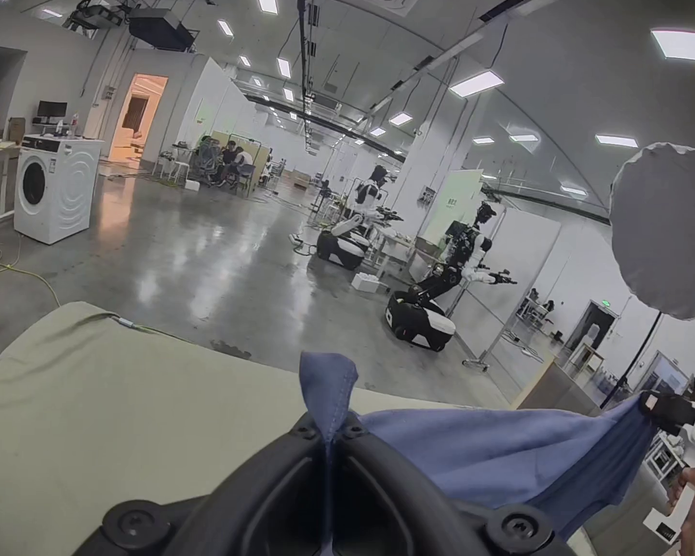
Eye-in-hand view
Which object lies further away from the lens, the spot at (446, 378) or the spot at (133, 129)?
Answer: the spot at (133, 129)
Which object lies further away from the lens, the spot at (274, 148) or the spot at (282, 252)?
Answer: the spot at (274, 148)
Distance of the spot at (133, 129) relative to the spot at (325, 106)? Roughly is fine.
Answer: 17 ft
what is distance of the spot at (324, 171) to the camera
Roughly is fine.
Answer: 23 ft
If I'm looking through this camera, how far away is the spot at (325, 106)? Roughly is fine.
Answer: 21 ft
From the spot at (282, 252), how far is the spot at (274, 148)? Roughly is fine.
Answer: 15 ft
